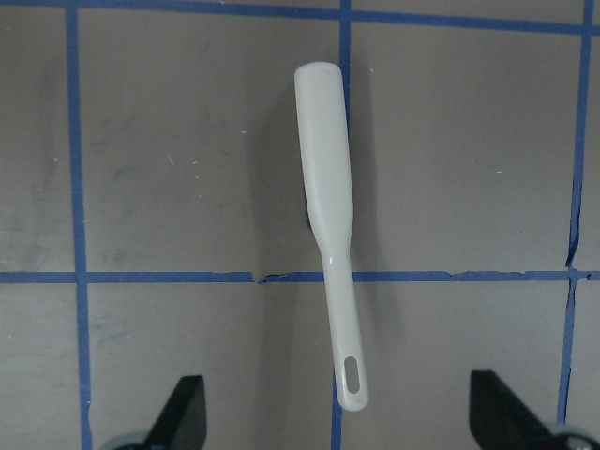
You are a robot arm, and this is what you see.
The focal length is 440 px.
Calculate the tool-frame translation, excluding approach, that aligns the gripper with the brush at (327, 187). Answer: Right by 0.7 cm, up by 6.9 cm.
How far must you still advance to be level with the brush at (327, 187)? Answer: About 20.1 cm.
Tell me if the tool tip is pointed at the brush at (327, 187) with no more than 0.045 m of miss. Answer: No.
